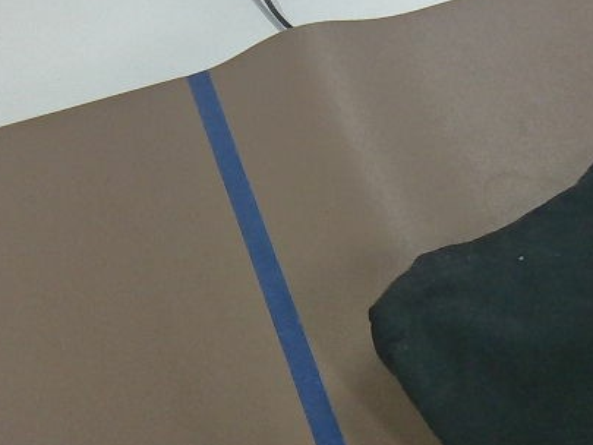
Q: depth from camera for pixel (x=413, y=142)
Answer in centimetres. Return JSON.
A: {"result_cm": 30.0}
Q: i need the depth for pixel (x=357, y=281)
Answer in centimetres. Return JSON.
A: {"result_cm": 27.4}
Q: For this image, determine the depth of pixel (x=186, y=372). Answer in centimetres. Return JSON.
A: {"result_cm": 26.2}
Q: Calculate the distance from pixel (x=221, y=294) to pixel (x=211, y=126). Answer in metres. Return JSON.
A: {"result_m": 0.079}
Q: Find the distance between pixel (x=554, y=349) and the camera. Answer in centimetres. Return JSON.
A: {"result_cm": 24.0}
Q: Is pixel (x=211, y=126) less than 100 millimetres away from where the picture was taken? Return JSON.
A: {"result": false}
